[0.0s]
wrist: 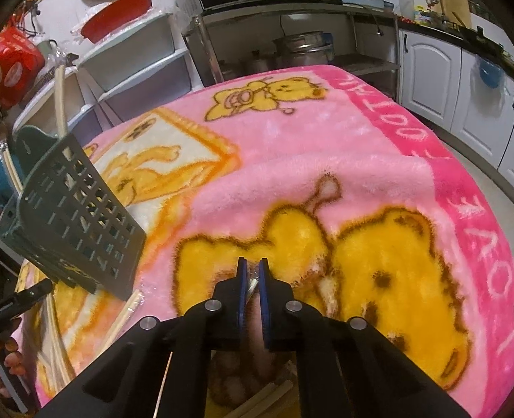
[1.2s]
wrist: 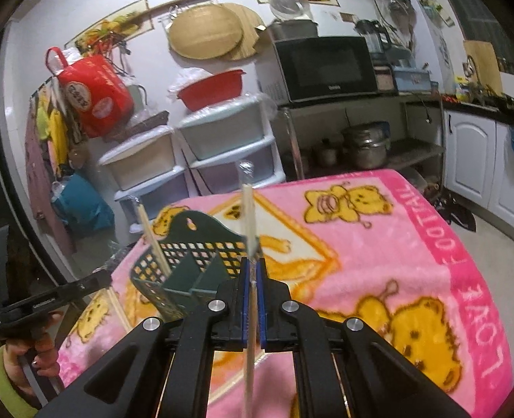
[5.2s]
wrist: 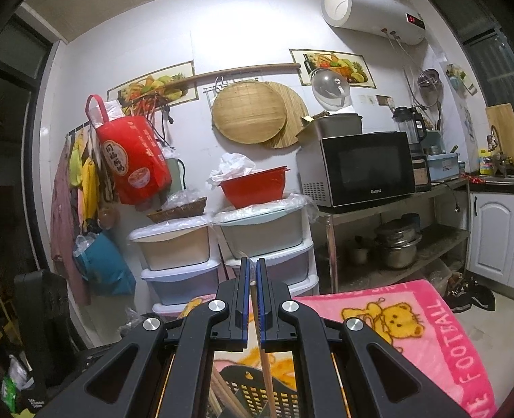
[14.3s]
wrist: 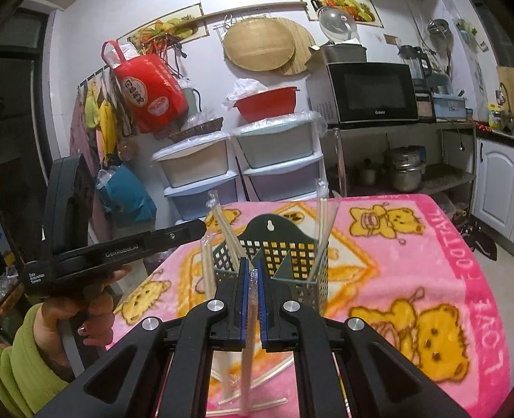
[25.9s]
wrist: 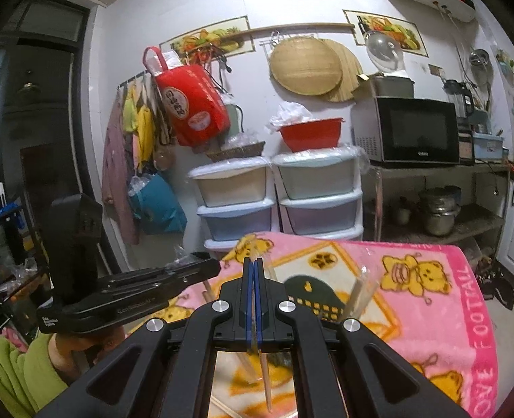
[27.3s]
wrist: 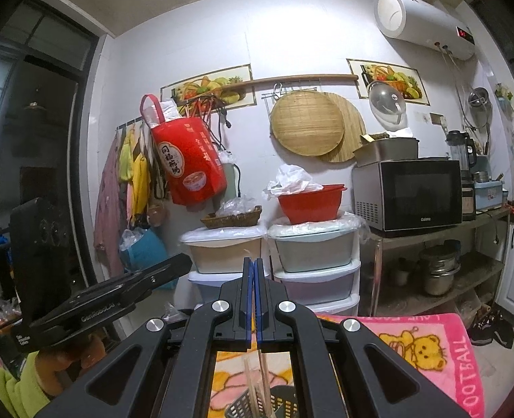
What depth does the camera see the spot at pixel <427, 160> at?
approx. 58.2 centimeters

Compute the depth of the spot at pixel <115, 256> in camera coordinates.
approx. 104.2 centimeters

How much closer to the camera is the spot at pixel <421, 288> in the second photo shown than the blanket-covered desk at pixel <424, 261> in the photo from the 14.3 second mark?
10.5 centimeters

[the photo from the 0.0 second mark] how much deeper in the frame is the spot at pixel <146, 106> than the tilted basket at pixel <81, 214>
approx. 47.4 centimeters

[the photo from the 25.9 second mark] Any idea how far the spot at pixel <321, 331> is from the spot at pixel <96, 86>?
approx. 185.5 centimeters

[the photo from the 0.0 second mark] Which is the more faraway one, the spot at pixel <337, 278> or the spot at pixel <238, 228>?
the spot at pixel <238, 228>

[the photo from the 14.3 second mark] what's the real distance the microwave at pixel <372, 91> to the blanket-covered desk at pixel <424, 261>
approx. 69.6 centimeters

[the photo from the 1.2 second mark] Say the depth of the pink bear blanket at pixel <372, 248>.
approx. 31.8 centimeters

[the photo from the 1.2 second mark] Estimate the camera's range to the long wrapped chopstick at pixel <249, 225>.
approx. 22.5 centimeters

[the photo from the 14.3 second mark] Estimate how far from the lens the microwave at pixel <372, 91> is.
approx. 66.1 centimeters

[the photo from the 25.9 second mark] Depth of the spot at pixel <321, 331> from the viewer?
approx. 6.4 centimeters

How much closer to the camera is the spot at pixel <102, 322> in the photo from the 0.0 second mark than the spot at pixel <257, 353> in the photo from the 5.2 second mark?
27.6 centimeters

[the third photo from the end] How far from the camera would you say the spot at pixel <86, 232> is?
approx. 14.6 centimeters

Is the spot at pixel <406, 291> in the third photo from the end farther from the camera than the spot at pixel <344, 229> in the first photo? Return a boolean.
true

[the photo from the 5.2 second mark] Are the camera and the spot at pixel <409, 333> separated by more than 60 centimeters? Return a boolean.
false

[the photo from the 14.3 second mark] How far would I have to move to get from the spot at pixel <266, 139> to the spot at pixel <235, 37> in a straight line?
approx. 70.4 centimeters

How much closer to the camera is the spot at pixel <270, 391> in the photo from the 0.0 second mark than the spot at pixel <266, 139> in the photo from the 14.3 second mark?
69.1 centimeters

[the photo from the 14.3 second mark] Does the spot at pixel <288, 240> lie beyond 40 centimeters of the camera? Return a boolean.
false

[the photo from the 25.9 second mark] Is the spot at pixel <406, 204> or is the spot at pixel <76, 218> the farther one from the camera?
the spot at pixel <406, 204>

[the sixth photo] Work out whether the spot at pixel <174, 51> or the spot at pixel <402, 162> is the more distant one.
the spot at pixel <174, 51>

